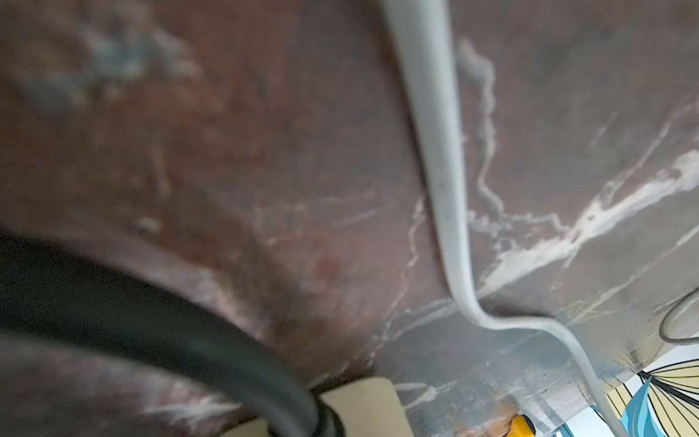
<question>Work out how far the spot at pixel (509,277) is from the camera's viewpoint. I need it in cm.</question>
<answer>9.6 centimetres.</answer>
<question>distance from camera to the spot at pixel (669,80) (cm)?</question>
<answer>7.0 centimetres.</answer>
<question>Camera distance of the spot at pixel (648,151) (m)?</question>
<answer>0.085 metres.</answer>
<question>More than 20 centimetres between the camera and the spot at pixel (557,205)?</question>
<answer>No.</answer>
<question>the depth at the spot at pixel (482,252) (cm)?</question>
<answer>8.1 centimetres.</answer>
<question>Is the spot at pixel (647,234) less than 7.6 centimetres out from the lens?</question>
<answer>No.</answer>
